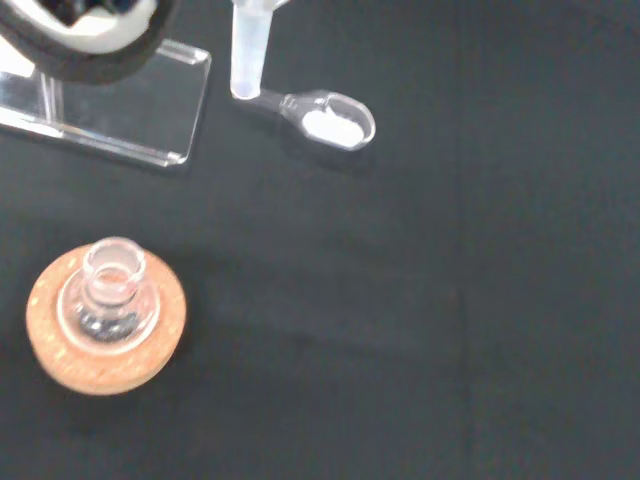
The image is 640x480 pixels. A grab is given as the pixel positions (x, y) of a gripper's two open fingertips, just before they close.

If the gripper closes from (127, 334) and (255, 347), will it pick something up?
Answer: No

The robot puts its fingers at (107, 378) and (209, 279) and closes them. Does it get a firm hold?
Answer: No

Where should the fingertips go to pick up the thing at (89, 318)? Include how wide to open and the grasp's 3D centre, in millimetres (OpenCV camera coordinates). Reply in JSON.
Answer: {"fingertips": [[41, 256], [185, 278]], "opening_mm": 68, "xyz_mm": [-102, 14, 303]}

